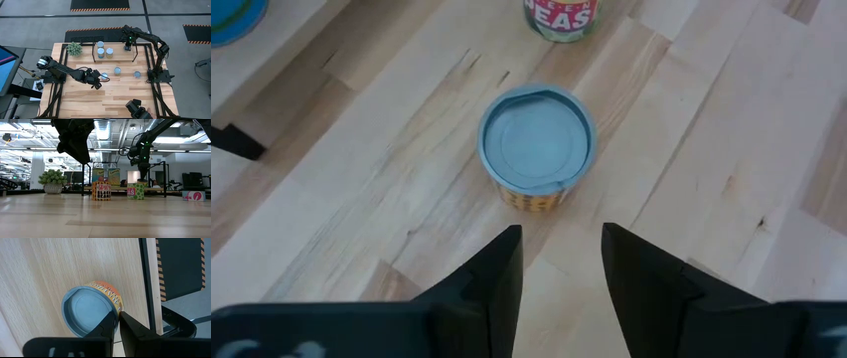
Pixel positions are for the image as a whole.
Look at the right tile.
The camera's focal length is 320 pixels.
I can touch the can located at (537,146) with my fingertips by moving 1 centimeter to the left, 1 centimeter up and 8 centimeters forward.
